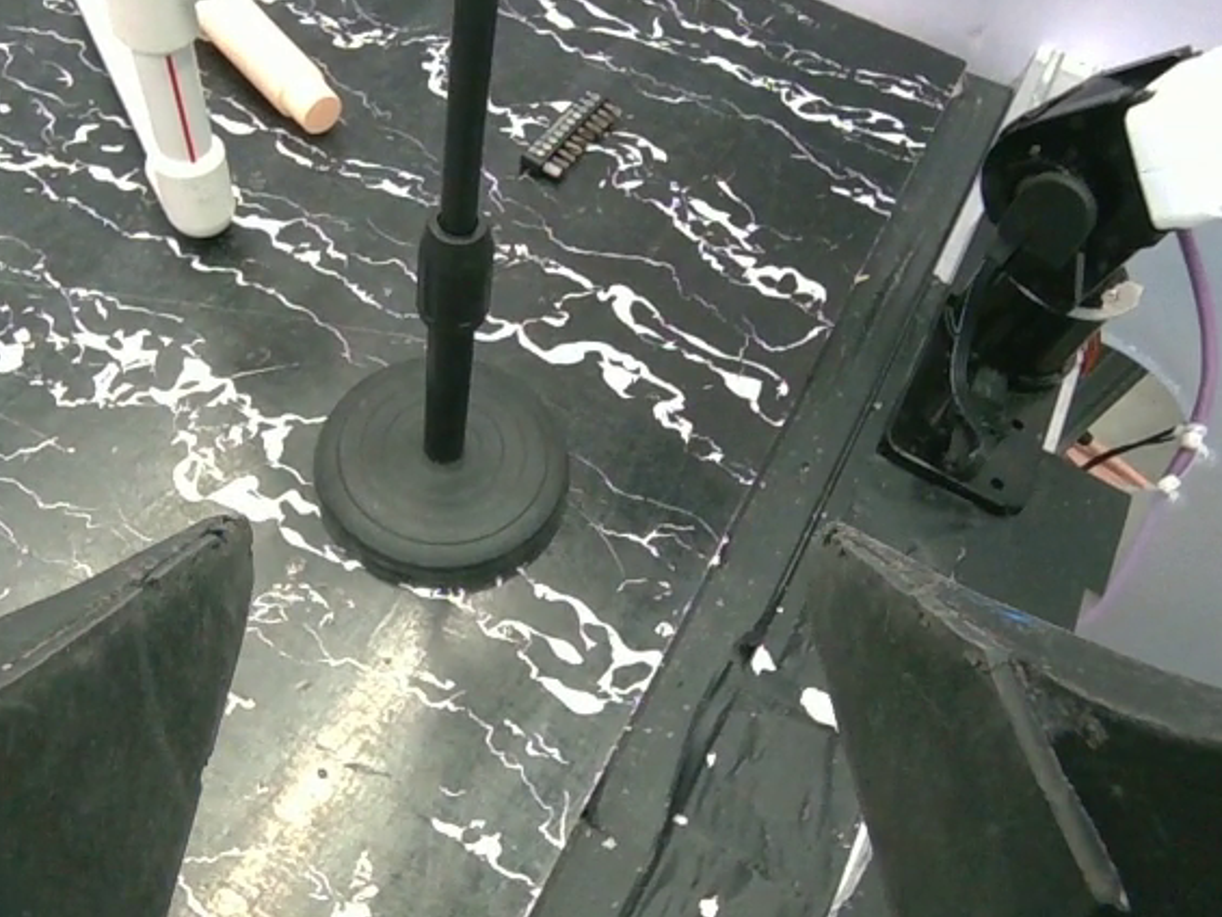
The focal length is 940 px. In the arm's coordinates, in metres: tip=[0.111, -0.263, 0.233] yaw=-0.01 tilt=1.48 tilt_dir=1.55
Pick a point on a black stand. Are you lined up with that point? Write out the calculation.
Black stand: pixel (440, 446)
Going straight down, the gripper lands at: (461, 832)
Gap right in the image ≈ -0.017 m
Gap up in the image ≈ 0.140 m
Image right, in the arm's axes = (cos(yaw), sin(yaw)) = (cos(-0.01), sin(-0.01)) = (1.000, -0.010)
Image up, in the arm's axes = (-sin(yaw), cos(yaw)) = (0.010, 1.000)
Move = gap right * image right + gap up * image up = -0.017 * (1.000, -0.010) + 0.140 * (0.010, 1.000) = (-0.016, 0.140) m
Target = tip + move = (0.111, -0.263) + (-0.016, 0.140) = (0.095, -0.123) m
Distance to move = sqrt((-0.016)^2 + 0.140^2) = 0.141 m
Lined up (within 0.02 m)? 0.141 >= 0.02, so no
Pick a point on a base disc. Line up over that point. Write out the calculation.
Base disc: pixel (433, 522)
Going straight down, the gripper lands at: (461, 832)
Gap right in the image ≈ -0.017 m
Gap up in the image ≈ 0.115 m
Image right, in the arm's axes = (cos(yaw), sin(yaw)) = (cos(-0.01), sin(-0.01)) = (1.000, -0.010)
Image up, in the arm's axes = (-sin(yaw), cos(yaw)) = (0.010, 1.000)
Move = gap right * image right + gap up * image up = -0.017 * (1.000, -0.010) + 0.115 * (0.010, 1.000) = (-0.016, 0.115) m
Target = tip + move = (0.111, -0.263) + (-0.016, 0.115) = (0.095, -0.148) m
Distance to move = sqrt((-0.016)^2 + 0.115^2) = 0.116 m
Lined up to begin with (within 0.02 m)? 0.116 >= 0.02, so no
